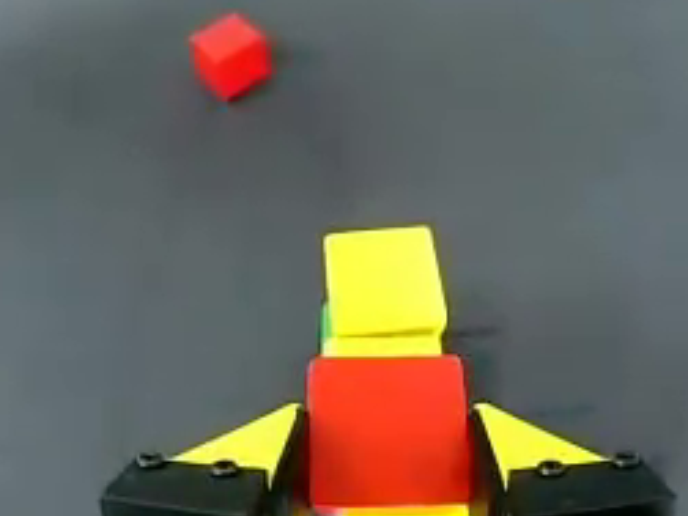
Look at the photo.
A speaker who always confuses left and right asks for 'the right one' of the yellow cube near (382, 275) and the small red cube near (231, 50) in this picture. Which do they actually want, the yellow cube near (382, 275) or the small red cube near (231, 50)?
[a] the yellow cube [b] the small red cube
b
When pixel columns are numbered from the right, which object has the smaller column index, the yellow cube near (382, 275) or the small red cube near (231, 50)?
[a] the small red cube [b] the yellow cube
b
